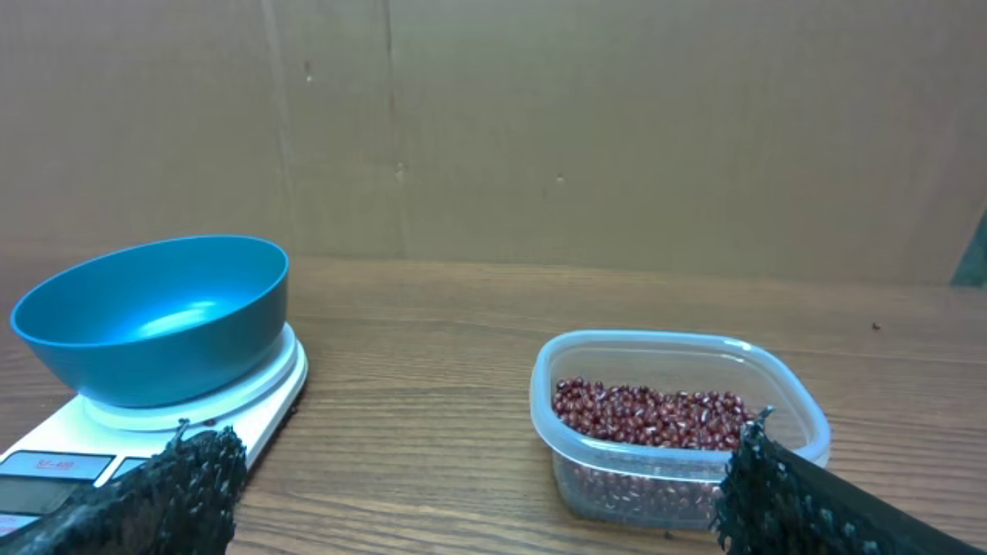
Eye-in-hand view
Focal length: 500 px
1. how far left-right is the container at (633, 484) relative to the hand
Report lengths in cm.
right by 7.4
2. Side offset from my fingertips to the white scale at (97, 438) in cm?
left by 25.5
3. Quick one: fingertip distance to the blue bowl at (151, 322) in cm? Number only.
41.4
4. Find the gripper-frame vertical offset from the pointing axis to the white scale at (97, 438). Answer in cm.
down by 15.9
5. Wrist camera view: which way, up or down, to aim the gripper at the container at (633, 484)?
down
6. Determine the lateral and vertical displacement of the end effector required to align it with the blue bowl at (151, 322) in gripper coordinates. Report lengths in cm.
left by 27.7 / down by 13.2
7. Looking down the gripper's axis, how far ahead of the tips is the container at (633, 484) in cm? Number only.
12.1
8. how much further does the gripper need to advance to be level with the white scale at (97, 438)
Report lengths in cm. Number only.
17.5
